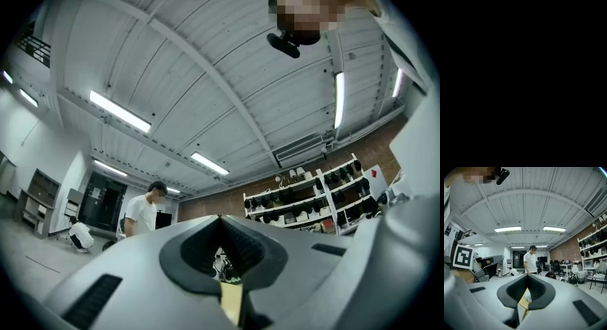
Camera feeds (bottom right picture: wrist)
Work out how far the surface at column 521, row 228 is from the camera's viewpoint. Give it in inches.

101.2 inches

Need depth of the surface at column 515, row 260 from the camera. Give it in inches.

205.3 inches

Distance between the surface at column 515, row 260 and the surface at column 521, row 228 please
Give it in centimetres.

370.5 centimetres

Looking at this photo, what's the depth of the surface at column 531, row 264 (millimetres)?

1316 millimetres

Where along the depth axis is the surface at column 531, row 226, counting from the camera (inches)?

95.3 inches

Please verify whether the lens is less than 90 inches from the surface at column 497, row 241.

No

